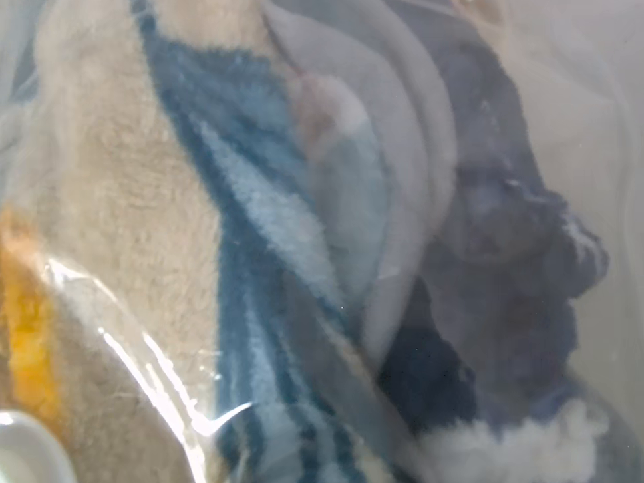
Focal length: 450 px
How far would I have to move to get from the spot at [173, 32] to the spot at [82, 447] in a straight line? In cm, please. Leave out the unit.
8.6
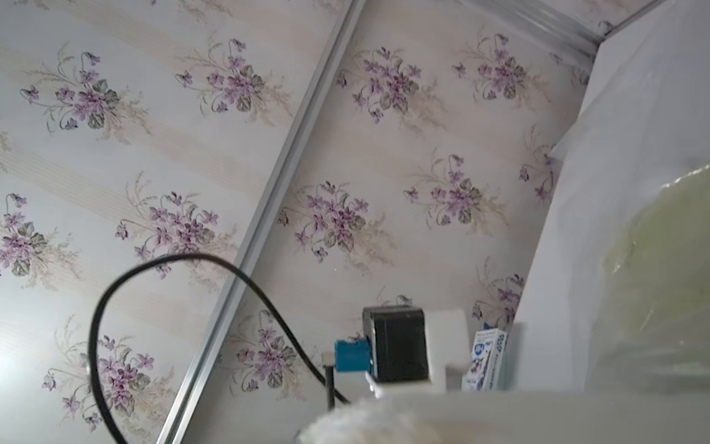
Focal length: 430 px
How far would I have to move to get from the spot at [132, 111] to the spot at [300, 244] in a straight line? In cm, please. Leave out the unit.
30.8
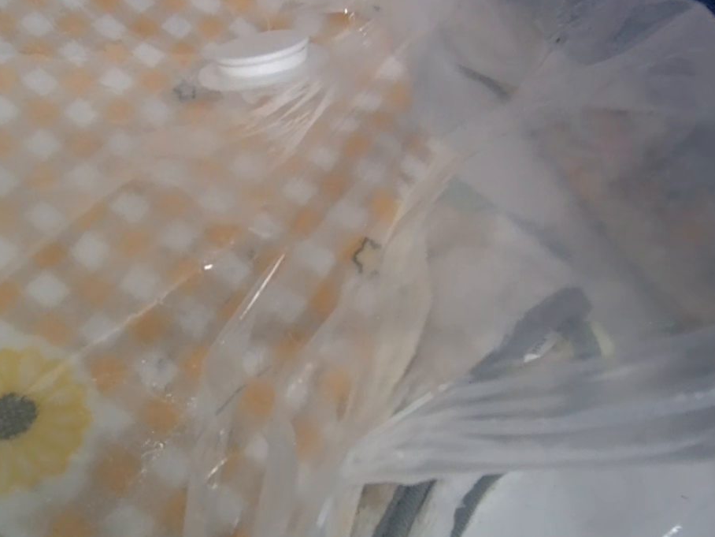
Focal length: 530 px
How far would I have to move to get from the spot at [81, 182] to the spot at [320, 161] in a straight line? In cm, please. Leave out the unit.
9.5
